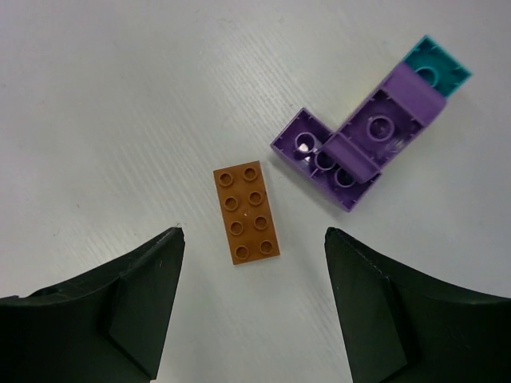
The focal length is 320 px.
[request] For someone opposite the camera, to bring the teal brick at (x=437, y=65) closer to the brown brick at (x=246, y=213), should I say move it to your left or right?
[reply] Right
[request] In which direction, rightward or leftward from the camera, would a sideways sweep of the brown brick at (x=246, y=213) bring it into contact with the teal brick at (x=437, y=65)?
[reply] Rightward
[request] Cutting away the image from the bottom up, is the teal brick at (x=437, y=65) gone before the brown brick at (x=246, y=213)?
[reply] No
